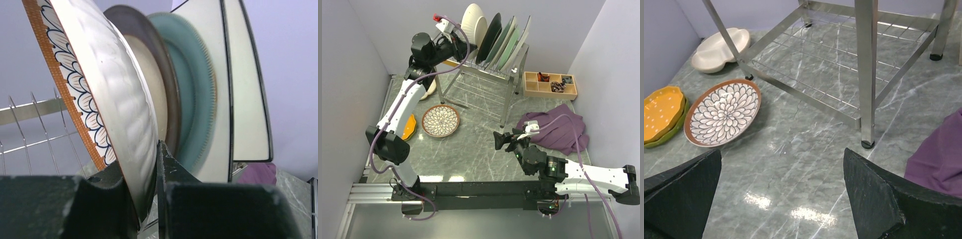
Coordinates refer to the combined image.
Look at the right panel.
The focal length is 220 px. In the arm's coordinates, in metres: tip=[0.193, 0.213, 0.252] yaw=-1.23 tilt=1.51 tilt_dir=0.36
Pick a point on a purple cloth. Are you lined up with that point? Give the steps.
Purple cloth: at (940, 156)
Spot straight below the gripper: (837, 229)
Offset right in the image ≈ 0.163 m
Offset up in the image ≈ 0.080 m
Image right, in the arm's axes = (cos(yaw), sin(yaw)) = (cos(-1.23), sin(-1.23)) = (0.334, -0.942)
Image up, in the arm's axes = (-sin(yaw), cos(yaw)) = (0.942, 0.334)
Move = offset right × image right + offset up × image up = 0.163 × (0.334, -0.942) + 0.080 × (0.942, 0.334) = (0.130, -0.127) m
New position = tip + move = (0.193, 0.213) + (0.130, -0.127) = (0.323, 0.086) m
Distance to move = √(0.130² + (-0.127)²) = 0.182 m
Lined up (within 0.02 m)? 0.182 ≥ 0.02, so no
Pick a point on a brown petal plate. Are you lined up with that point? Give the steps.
Brown petal plate: at (722, 113)
Spot straight below the gripper: (837, 229)
Offset right in the image ≈ -0.252 m
Offset up in the image ≈ 0.279 m
Image right, in the arm's axes = (cos(yaw), sin(yaw)) = (cos(-1.23), sin(-1.23)) = (0.334, -0.942)
Image up, in the arm's axes = (-sin(yaw), cos(yaw)) = (0.942, 0.334)
Move = offset right × image right + offset up × image up = -0.252 × (0.334, -0.942) + 0.279 × (0.942, 0.334) = (0.179, 0.331) m
New position = tip + move = (0.193, 0.213) + (0.179, 0.331) = (0.372, 0.544) m
Distance to move = √(0.179² + 0.331²) = 0.376 m
Lined up (within 0.02 m)? 0.376 ≥ 0.02, so no
